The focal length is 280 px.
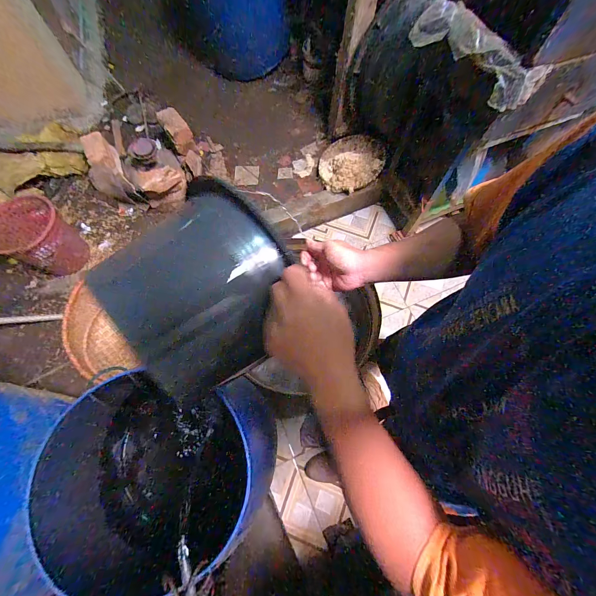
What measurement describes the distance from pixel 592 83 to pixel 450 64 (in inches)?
15.03

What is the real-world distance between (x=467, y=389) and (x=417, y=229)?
128.3cm

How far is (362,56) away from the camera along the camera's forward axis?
118.5 cm

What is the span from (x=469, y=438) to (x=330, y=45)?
172.5cm

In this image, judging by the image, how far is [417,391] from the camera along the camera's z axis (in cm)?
33.4

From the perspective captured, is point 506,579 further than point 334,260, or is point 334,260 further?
point 334,260

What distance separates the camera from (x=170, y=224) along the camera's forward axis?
1.460 metres

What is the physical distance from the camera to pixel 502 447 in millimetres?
258

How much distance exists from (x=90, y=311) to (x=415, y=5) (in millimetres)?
1693

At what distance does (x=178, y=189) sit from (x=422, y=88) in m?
1.110

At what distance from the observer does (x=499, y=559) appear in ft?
0.662

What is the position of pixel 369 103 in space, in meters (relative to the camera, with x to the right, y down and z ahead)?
(0.343, -0.944, 1.338)

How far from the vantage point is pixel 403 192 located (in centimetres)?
145.8

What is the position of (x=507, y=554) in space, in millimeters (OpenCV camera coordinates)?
(154, 188, 203)

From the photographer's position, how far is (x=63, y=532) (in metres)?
0.520

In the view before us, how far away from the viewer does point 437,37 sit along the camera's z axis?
2.697 feet

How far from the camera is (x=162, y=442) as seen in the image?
69.8 cm

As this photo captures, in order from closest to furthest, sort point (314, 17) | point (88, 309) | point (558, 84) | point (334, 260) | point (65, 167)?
point (334, 260)
point (558, 84)
point (88, 309)
point (314, 17)
point (65, 167)

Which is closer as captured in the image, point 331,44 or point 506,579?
point 506,579

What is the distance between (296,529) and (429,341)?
1.171 meters

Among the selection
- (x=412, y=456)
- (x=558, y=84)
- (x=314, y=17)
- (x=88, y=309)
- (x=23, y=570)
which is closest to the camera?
(x=412, y=456)

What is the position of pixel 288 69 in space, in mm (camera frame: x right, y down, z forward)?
(-53, -1265, 1528)

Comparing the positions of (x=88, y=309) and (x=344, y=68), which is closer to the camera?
(x=88, y=309)
